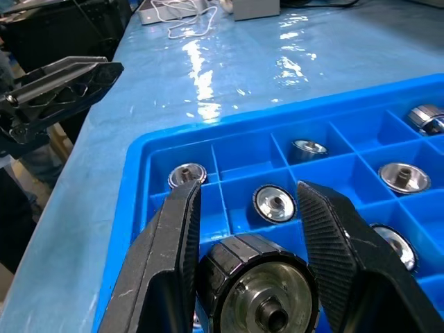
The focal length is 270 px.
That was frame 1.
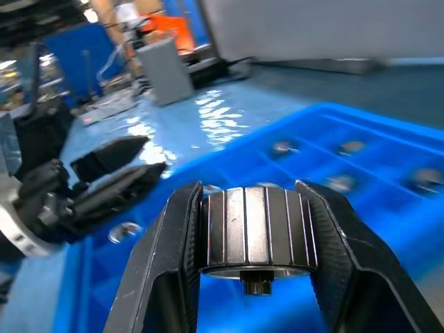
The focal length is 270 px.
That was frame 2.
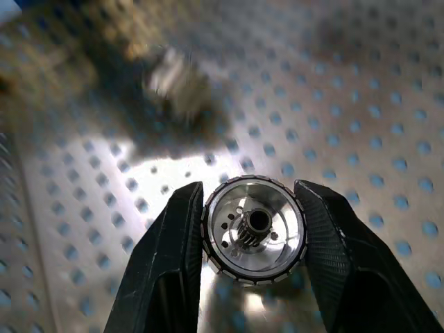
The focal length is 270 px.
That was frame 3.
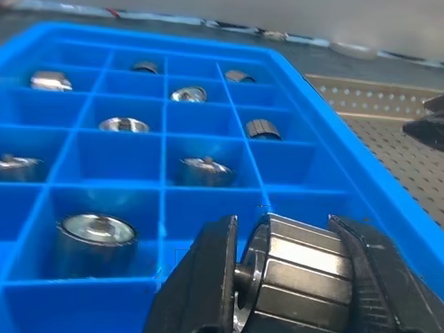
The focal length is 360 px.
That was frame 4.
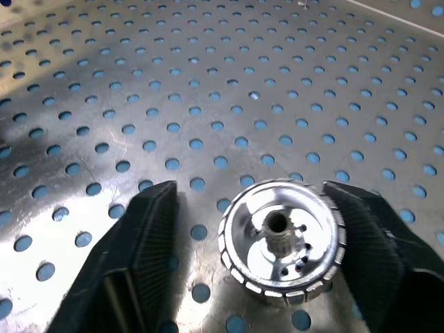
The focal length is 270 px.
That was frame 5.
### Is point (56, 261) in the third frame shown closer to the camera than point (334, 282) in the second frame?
No

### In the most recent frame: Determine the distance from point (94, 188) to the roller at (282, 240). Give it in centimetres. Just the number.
7.6

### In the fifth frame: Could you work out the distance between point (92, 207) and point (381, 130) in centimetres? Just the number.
13.5

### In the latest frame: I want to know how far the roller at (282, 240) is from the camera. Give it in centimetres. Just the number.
8.3

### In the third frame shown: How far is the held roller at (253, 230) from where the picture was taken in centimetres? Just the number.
8.5

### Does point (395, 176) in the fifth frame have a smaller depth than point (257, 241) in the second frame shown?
No

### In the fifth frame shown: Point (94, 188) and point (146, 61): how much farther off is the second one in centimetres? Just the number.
4.5

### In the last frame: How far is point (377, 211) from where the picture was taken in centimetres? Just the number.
7.8

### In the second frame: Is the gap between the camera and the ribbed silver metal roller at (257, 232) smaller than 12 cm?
Yes

